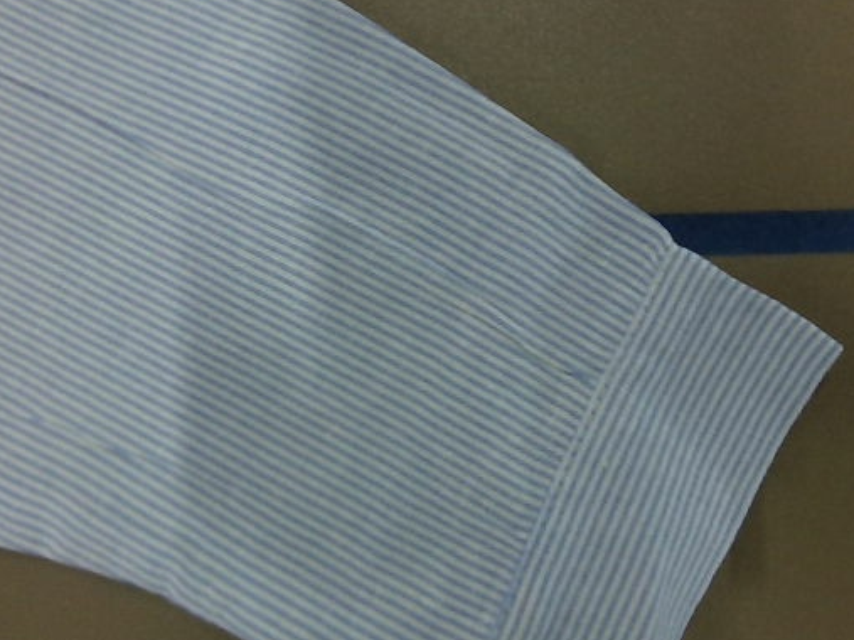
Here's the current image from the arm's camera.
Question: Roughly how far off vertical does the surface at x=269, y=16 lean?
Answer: ~88 deg

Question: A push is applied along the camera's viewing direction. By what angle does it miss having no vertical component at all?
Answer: ~84 deg

